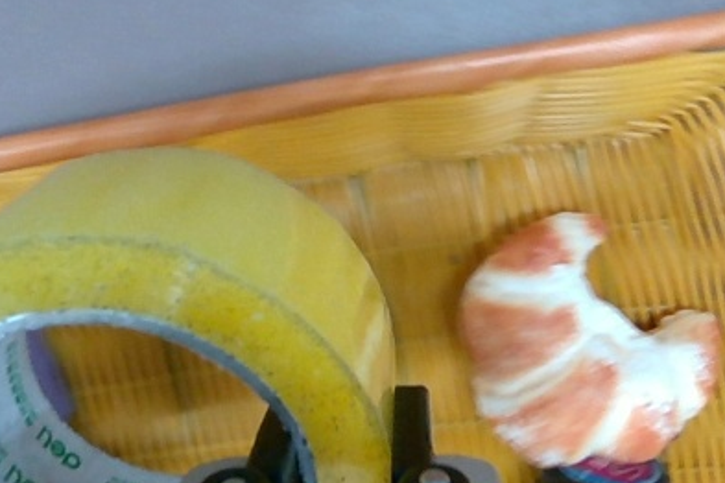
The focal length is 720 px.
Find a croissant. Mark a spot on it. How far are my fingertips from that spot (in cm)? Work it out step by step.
Where the fingertips would meet: at (351, 423), depth ≈ 16.4 cm
Croissant: at (589, 338), depth ≈ 25.0 cm
Forward = object depth − fingertip depth = 25.0 − 16.4 = 8.6 cm
Right of the fingertips ≈ 7.8 cm
Down from the fingertips ≈ 0.2 cm
Total distance = √(forward² + right² + down²) = √(8.6² + 7.8² + 0.2²) = 11.6 cm
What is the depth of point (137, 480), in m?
0.18
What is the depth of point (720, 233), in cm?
26.5
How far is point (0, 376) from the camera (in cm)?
17.0
